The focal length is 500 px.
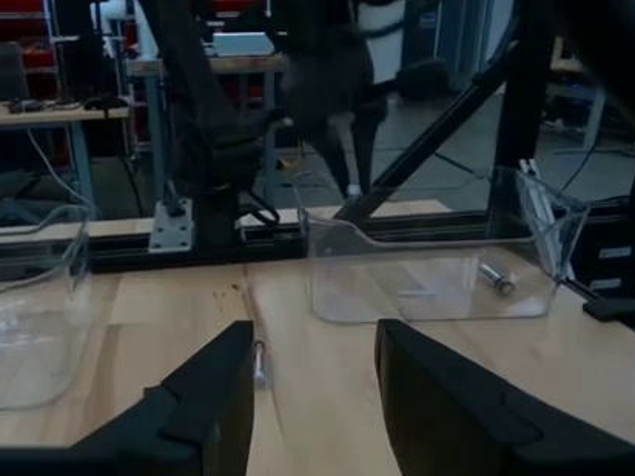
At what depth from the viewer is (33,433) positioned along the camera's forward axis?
0.32 metres

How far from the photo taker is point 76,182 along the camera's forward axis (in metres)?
2.89

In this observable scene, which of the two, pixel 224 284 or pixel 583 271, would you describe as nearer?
pixel 224 284

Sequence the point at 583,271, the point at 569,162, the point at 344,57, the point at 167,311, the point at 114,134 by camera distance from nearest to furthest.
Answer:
1. the point at 344,57
2. the point at 167,311
3. the point at 583,271
4. the point at 114,134
5. the point at 569,162

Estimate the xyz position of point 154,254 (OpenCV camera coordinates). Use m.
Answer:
(-0.190, 0.020, 0.564)

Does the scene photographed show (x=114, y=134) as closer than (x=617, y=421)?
No

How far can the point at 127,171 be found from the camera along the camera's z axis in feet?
10.80

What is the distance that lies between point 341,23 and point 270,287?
267 millimetres

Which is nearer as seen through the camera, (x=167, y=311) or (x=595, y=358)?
(x=595, y=358)

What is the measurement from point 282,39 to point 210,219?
0.805ft

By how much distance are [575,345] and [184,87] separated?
0.46 meters

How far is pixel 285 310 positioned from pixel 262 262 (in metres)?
0.12

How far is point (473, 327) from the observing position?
470 mm

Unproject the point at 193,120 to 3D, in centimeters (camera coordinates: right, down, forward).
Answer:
(-13.6, -12.7, 53.5)

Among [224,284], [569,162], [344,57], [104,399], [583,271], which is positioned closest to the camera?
[104,399]

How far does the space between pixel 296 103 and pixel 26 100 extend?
9.873 ft

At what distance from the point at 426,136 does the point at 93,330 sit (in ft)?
1.39

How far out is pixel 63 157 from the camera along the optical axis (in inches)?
117.36

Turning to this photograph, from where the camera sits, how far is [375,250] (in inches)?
17.80

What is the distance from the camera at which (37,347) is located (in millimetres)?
334

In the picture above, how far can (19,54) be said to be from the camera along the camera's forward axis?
2.78 metres

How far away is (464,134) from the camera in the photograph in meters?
0.62

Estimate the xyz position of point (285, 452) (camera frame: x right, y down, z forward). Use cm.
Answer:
(-2.1, 13.9, 31.7)
